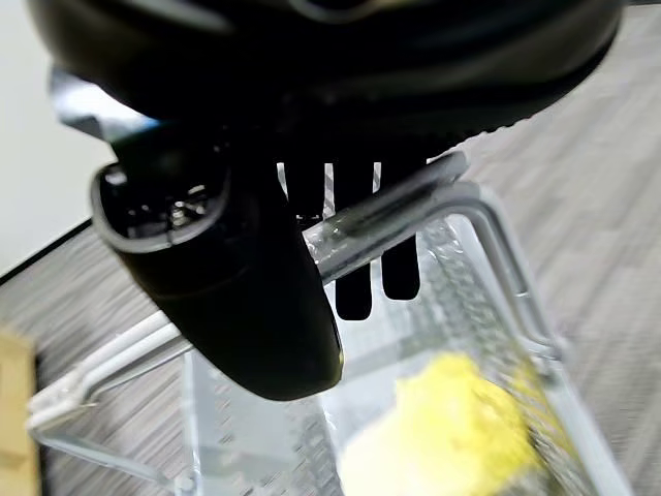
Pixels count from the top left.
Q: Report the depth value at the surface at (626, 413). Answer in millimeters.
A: Looks like 502mm.
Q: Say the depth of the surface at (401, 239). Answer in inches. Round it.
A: Estimated at 4in.
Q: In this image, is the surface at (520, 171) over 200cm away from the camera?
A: no
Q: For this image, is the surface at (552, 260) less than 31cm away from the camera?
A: no
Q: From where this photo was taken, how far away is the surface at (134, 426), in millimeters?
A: Depth: 839mm.
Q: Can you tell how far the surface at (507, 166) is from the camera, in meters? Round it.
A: Roughly 1.02m.
